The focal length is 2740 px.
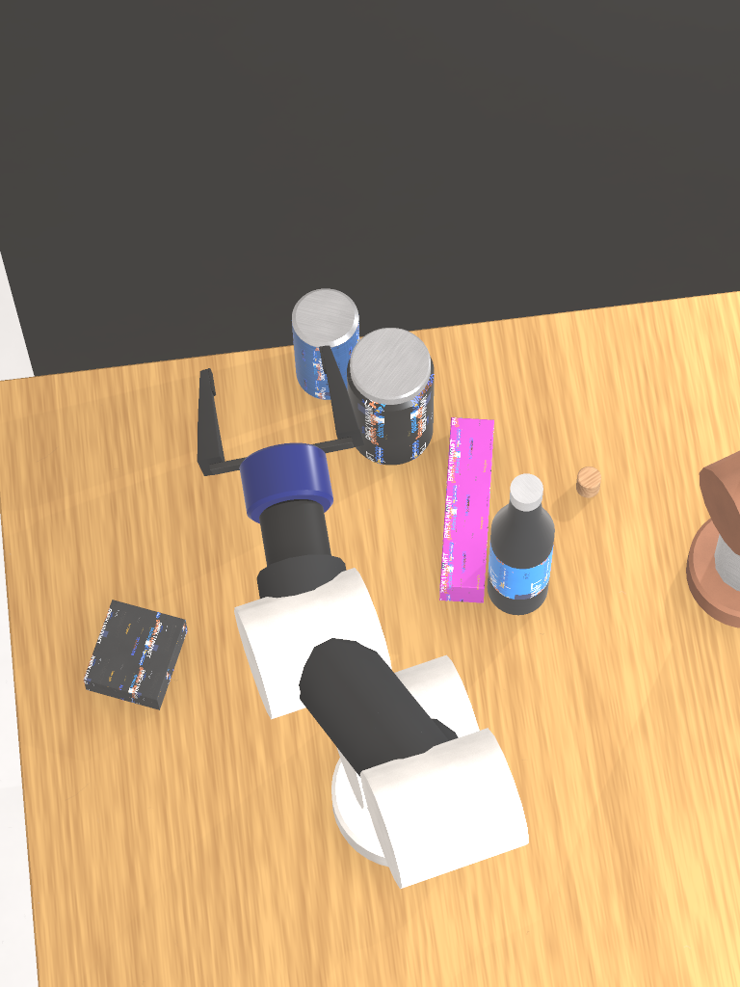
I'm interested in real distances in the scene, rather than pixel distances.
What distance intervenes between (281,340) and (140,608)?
95.2 cm

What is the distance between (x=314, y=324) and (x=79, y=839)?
54.8 cm

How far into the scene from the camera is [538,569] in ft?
8.49

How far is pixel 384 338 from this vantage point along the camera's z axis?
264.6 cm

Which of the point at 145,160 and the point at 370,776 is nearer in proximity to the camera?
the point at 370,776

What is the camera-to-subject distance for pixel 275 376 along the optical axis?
2797mm

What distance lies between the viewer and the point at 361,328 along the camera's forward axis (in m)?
3.55

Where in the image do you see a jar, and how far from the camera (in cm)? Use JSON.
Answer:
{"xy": [392, 395], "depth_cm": 262.0}

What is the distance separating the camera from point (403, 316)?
3.54 metres

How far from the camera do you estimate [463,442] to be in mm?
2720

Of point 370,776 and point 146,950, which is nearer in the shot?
point 370,776

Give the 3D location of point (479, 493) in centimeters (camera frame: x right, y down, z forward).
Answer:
(10.8, 0.0, 269.7)

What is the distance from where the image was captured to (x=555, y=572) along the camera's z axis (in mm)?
2702

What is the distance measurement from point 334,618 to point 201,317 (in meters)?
1.12

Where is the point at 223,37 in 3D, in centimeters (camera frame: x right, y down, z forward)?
(-15.7, -48.6, 291.6)

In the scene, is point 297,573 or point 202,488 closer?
point 297,573

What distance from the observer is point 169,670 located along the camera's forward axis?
264.0cm

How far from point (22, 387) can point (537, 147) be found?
2.449 ft
